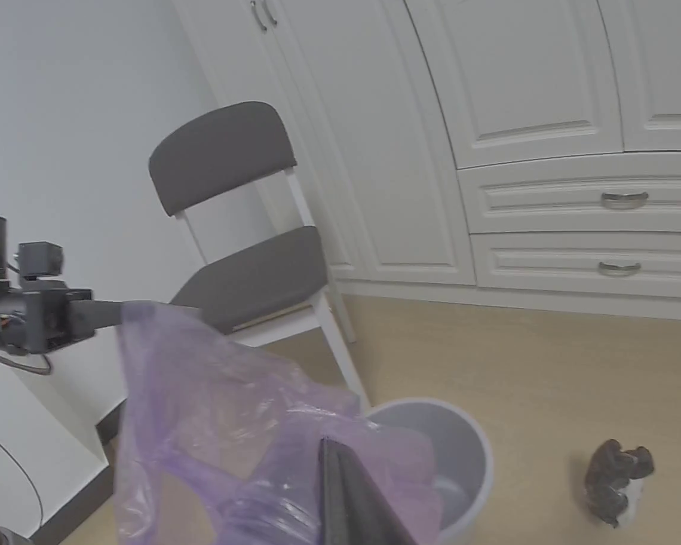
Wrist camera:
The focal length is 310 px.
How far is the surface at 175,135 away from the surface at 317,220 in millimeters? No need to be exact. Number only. 580
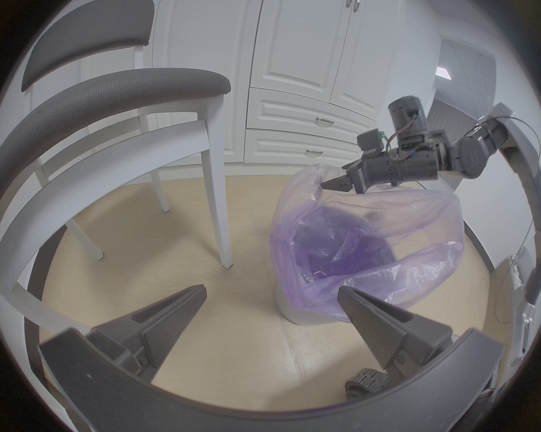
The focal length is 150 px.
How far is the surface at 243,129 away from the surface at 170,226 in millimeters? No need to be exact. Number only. 522
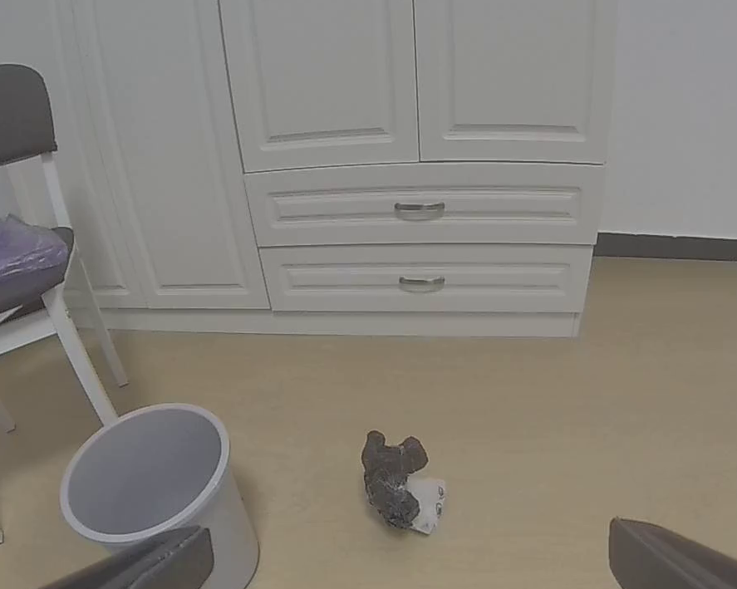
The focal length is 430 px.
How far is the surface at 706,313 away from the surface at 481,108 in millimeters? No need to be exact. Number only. 929
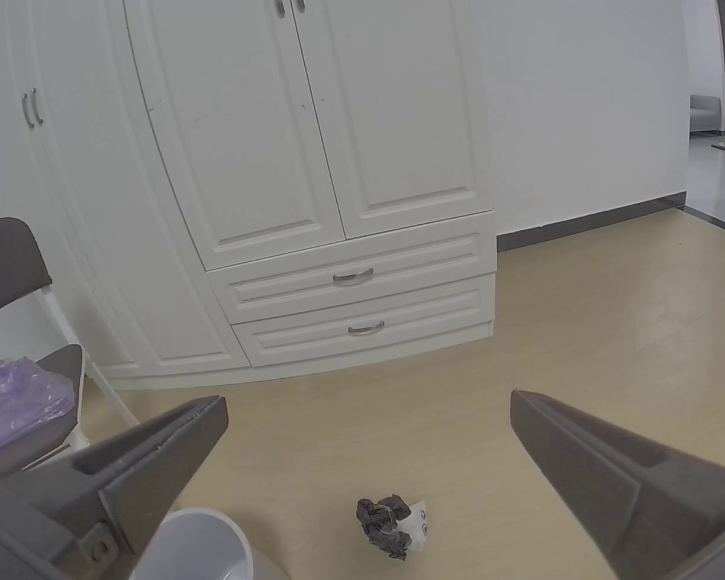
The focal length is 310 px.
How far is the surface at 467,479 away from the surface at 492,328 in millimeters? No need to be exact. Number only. 487
